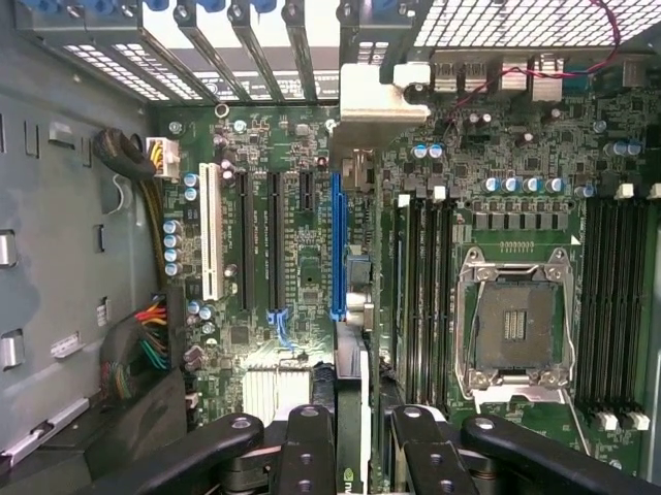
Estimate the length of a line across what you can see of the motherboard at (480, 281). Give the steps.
Physical span ≈ 31.6 cm
Edges: (169, 281), (651, 281)
Apparent span = 651 - 169 = 482 px
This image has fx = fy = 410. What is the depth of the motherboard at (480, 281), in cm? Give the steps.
Depth = focal length × physical span / apparent span = 410 × 31.6 / 482 = 26.9 cm
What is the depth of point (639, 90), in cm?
25.3
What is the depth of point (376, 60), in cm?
18.4
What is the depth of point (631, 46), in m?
0.216
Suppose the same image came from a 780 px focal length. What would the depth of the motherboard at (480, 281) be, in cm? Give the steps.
Depth = focal length × physical span / apparent span = 780 × 31.6 / 482 = 51.1 cm
